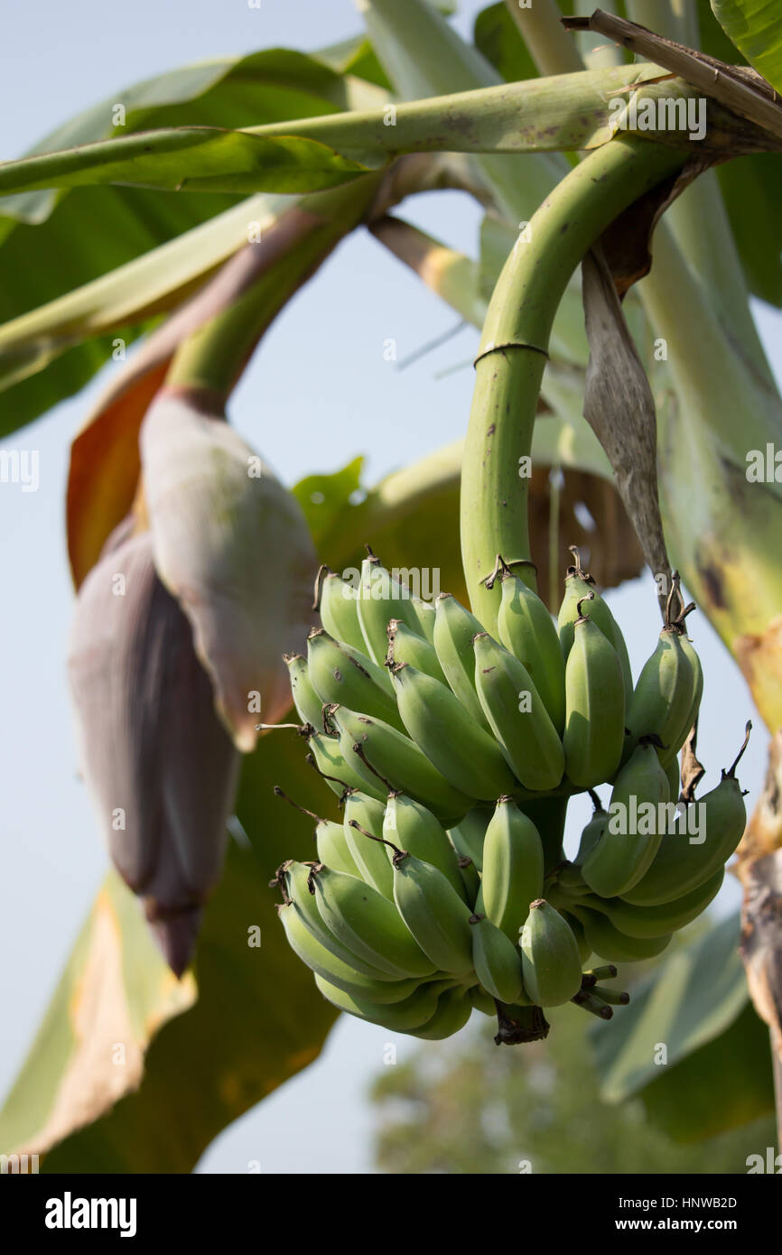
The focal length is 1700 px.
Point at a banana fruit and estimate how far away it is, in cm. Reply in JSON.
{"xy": [496, 804], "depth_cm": 99.1}
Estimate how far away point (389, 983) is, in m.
0.991
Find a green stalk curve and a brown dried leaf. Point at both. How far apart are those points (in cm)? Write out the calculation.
Green stalk curve: pixel (528, 350), depth ≈ 101.3 cm
Brown dried leaf: pixel (623, 407), depth ≈ 107.7 cm
Difference across the image ≈ 7.0 cm
Depth difference = 107.7 - 101.3 = 6.4 cm
Total distance = √(difference across the image² + depth difference²) = √(7.0² + 6.4²) = 9.5 cm
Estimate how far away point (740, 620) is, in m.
1.425
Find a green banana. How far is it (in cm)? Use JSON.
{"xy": [592, 705], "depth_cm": 95.1}
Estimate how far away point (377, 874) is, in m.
0.984
